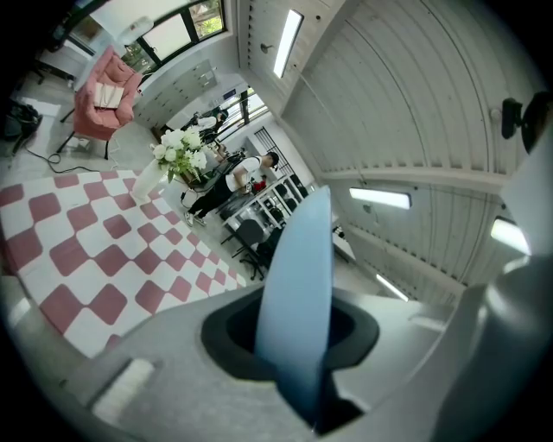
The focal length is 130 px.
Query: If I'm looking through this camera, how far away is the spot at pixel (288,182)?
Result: 2.92 m
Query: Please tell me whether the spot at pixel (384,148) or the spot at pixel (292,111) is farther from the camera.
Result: The spot at pixel (292,111)
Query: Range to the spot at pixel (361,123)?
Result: 1.49 m
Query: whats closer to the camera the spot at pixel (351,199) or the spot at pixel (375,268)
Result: The spot at pixel (351,199)
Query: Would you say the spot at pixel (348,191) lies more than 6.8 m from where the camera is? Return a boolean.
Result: False
